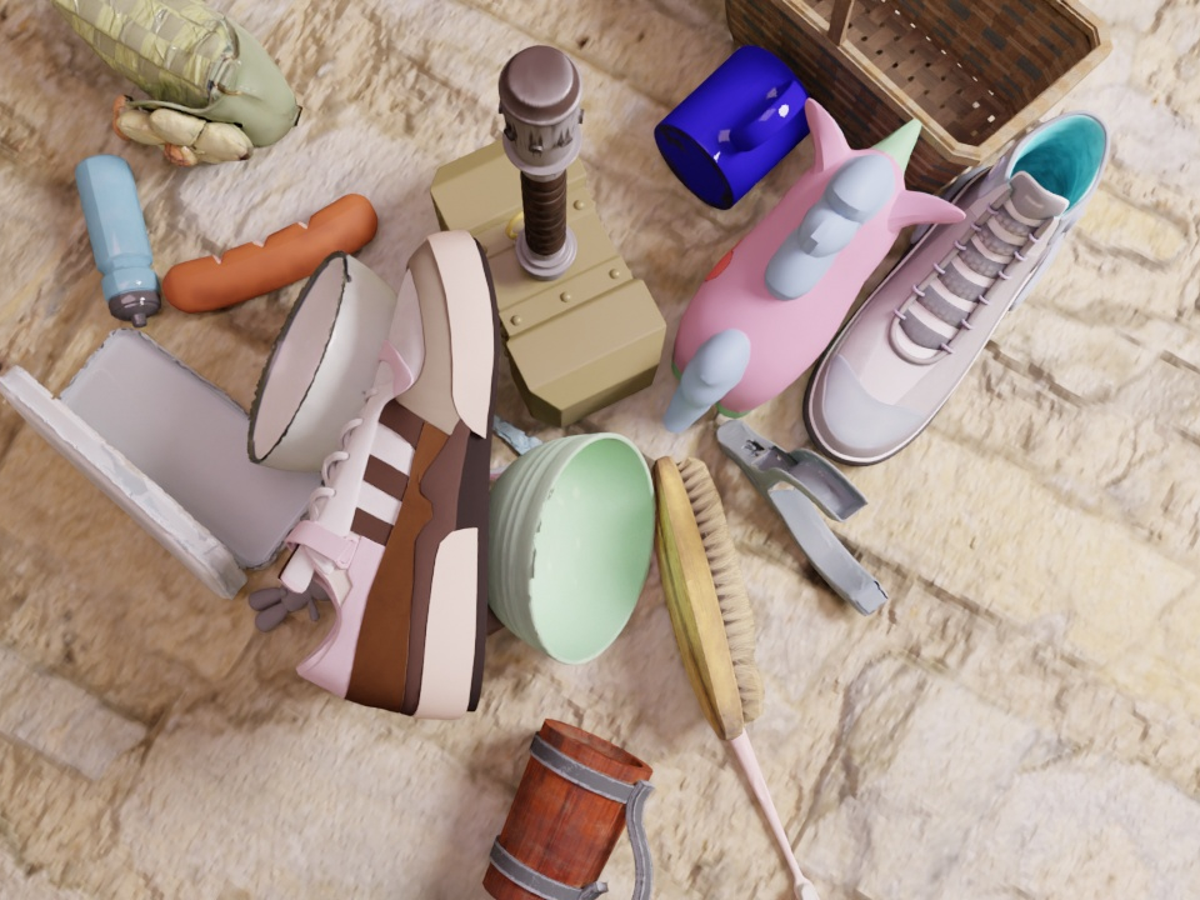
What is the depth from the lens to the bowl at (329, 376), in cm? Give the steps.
Edge pixels: (363, 263), (278, 469)
Physical size across the view ≈ 15.1 cm
Size in pixels = √((363 - 278)² + (469 - 263)²) = 223 px
Focal length ≈ 1150 px
Distance = focal length × physical size / size in pixels = 1150 × 15.1 / 223 = 77.9 cm
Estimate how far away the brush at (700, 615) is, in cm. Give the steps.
Edge pixels: (668, 456), (738, 737)
Physical size across the view ≈ 19.6 cm
Size in pixels = √((738 - 668)² + (737 - 456)²) = 290 px
Distance = focal length × physical size / size in pixels = 1150 × 19.6 / 290 = 77.7 cm
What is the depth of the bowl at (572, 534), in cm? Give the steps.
Edge pixels: (575, 435), (575, 664)
Physical size across the view ≈ 15.1 cm
Size in pixels = 664 - 435 = 229 px
Distance = focal length × physical size / size in pixels = 1150 × 15.1 / 229 = 75.8 cm
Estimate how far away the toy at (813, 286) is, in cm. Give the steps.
Edge pixels: (912, 120), (742, 415)
Physical size across the view ≈ 22.3 cm
Size in pixels = √((912 - 742)² + (415 - 120)²) = 340 px
Distance = focal length × physical size / size in pixels = 1150 × 22.3 / 340 = 75.4 cm
